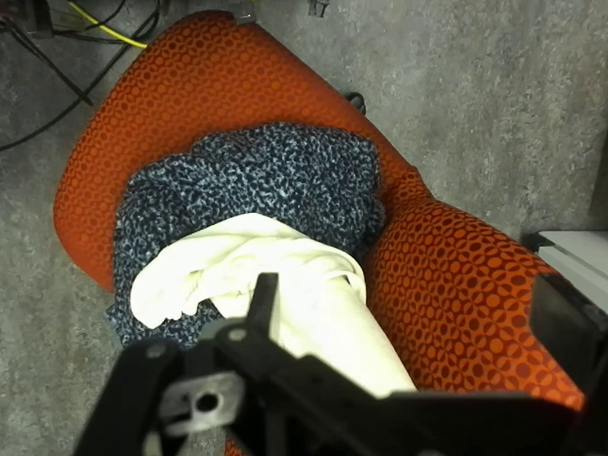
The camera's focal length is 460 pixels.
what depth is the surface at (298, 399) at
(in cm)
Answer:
8.6 centimetres
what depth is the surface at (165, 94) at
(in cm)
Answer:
73.9 centimetres
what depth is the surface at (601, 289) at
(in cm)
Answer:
100.4 centimetres
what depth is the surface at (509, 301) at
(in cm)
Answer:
42.1 centimetres
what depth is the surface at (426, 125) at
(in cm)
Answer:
131.9 centimetres
